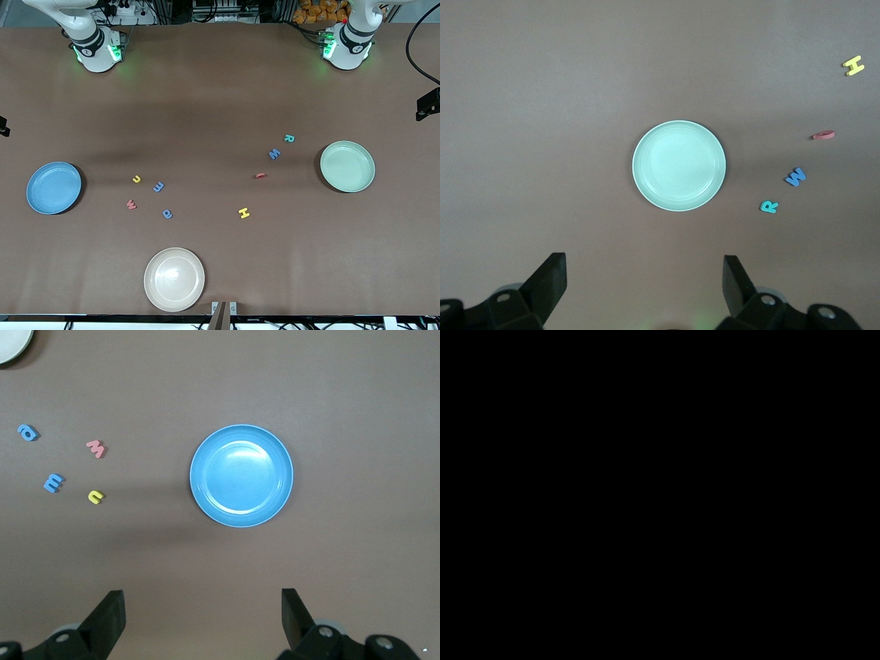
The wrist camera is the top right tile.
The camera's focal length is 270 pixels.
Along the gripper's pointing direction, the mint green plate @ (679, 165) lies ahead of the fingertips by 43 centimetres.
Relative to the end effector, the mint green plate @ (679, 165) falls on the right.
